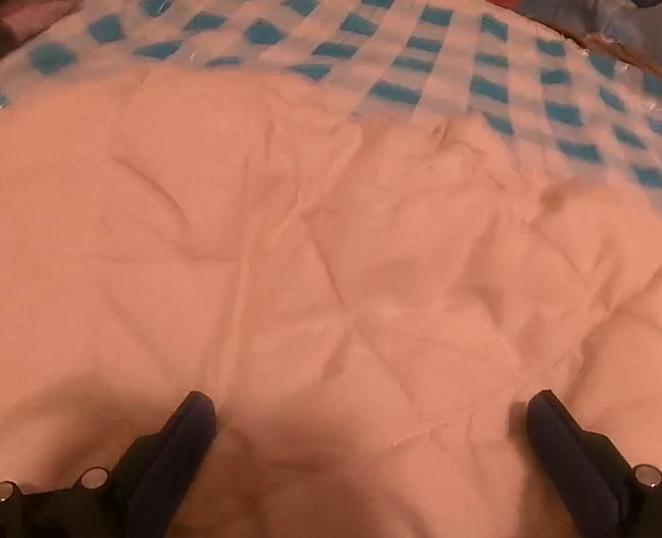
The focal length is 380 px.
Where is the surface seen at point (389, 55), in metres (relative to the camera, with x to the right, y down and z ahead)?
(0.077, -0.310, 0.488)

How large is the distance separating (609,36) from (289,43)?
0.766 meters

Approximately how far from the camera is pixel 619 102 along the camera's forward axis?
1.527ft

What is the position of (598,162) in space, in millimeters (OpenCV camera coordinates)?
(297, -127, 343)

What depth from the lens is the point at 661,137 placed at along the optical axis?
428mm

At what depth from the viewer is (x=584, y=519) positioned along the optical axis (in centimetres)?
5.5

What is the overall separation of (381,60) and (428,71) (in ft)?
0.218

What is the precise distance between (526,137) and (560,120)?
0.118 m

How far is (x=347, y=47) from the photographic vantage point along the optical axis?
498 millimetres

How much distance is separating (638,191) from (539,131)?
13.7 cm

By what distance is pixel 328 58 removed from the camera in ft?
1.529

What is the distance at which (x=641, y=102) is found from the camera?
473mm

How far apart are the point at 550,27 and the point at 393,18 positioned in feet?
1.156

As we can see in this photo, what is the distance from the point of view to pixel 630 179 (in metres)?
0.327

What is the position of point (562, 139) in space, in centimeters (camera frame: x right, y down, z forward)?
(26.9, -16.0, 37.6)

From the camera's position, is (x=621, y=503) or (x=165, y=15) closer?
(x=621, y=503)

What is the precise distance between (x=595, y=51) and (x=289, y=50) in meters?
0.582

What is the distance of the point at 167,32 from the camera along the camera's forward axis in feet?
1.515

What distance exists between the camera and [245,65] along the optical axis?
1.421 ft
